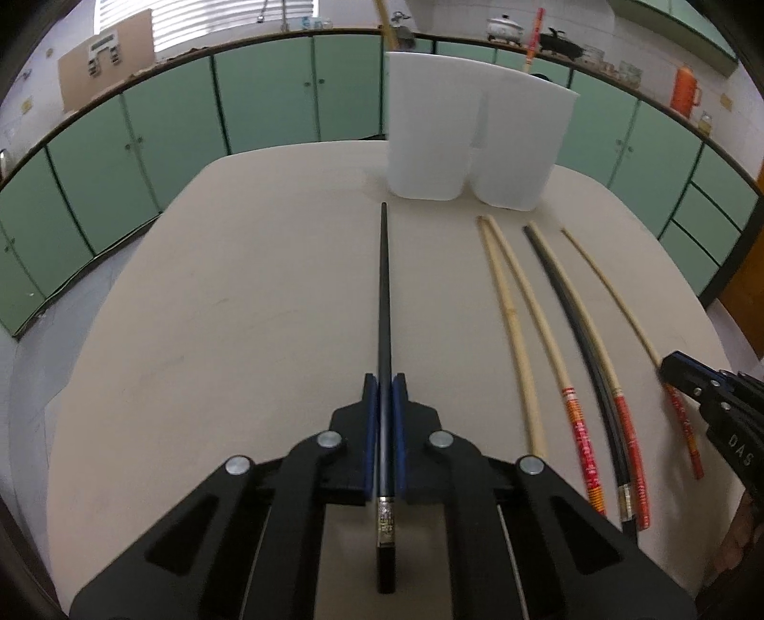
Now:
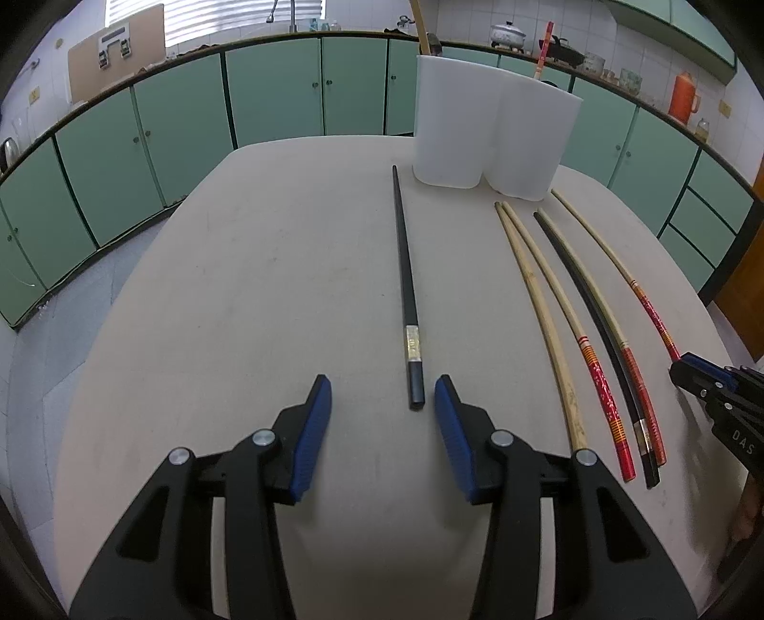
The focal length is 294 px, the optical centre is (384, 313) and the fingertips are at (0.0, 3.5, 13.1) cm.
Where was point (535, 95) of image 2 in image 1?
[524, 90]
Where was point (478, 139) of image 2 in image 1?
[458, 144]
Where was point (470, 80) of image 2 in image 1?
[447, 76]
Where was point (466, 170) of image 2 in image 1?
[446, 179]
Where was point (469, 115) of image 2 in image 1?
[446, 117]
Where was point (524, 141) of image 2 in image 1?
[511, 144]
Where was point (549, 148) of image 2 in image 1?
[541, 150]
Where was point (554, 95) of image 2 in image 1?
[545, 90]
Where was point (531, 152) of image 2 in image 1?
[520, 156]
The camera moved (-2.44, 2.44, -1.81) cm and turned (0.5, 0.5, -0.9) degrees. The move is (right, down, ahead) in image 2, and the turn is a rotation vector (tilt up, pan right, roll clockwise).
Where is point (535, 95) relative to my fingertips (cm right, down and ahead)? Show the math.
Match in image 1: (524, 90)
Lens distortion: too large to triangulate
Estimated depth ≈ 16.9 cm
Right of the camera ≈ 12.6 cm
Down from the camera ≈ -18.1 cm
Offset = (right, down, depth) - fingertips = (12.6, -18.1, 16.9) - (0.0, 3.5, 13.1) = (12.6, -21.6, 3.8) cm
Is that point where the fingertips would close? no
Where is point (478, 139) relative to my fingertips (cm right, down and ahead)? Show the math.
Match in image 1: (458, 144)
Lens distortion: too large to triangulate
Estimated depth ≈ 21.5 cm
Right of the camera ≈ 8.3 cm
Down from the camera ≈ -15.2 cm
Offset = (right, down, depth) - fingertips = (8.3, -15.2, 21.5) - (0.0, 3.5, 13.1) = (8.3, -18.7, 8.4) cm
Is that point where the fingertips would close? no
